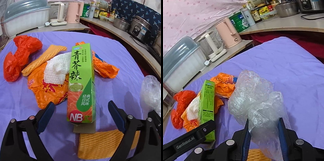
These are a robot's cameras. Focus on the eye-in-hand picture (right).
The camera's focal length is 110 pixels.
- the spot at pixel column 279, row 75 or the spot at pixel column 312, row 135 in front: The spot at pixel column 312, row 135.
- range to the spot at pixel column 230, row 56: 70.0 cm.
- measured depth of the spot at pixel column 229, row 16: 94.4 cm.
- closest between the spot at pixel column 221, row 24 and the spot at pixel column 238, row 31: The spot at pixel column 221, row 24.
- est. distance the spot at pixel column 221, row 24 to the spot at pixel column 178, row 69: 45.7 cm.
